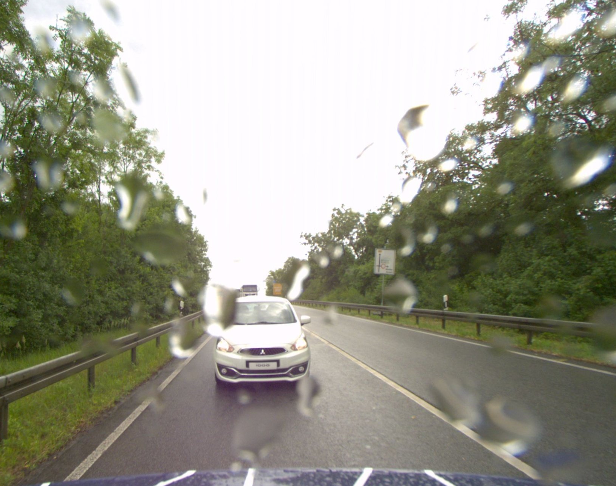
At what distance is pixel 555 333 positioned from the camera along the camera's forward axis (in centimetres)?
881

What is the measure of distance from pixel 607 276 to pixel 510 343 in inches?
120

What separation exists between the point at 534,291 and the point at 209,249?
43.8 meters

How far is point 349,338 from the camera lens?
1214cm

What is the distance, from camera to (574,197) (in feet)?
50.9

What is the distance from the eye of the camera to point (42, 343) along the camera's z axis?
8.72 m

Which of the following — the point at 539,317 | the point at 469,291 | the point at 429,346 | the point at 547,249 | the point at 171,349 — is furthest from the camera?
the point at 469,291

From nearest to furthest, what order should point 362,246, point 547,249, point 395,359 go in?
point 395,359, point 547,249, point 362,246

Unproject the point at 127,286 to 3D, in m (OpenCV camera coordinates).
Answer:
(-8.47, 1.96, 14.77)

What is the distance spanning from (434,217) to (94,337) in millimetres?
18558

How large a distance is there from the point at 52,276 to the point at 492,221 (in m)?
19.4

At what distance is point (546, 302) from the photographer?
12.3m

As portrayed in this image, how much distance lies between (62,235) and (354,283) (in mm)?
29608

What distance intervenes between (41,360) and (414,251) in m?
23.6

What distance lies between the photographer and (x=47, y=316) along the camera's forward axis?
8073mm

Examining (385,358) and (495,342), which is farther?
(495,342)

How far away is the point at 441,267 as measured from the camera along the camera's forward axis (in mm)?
22850

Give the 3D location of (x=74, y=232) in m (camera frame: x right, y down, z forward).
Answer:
(-8.08, -0.42, 10.89)

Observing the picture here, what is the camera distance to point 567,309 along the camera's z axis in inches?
442

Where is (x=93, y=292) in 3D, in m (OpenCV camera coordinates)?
(-8.19, 1.80, 11.82)

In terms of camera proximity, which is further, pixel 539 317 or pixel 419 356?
pixel 539 317

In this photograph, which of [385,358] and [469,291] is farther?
[469,291]

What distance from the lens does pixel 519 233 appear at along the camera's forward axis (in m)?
16.5
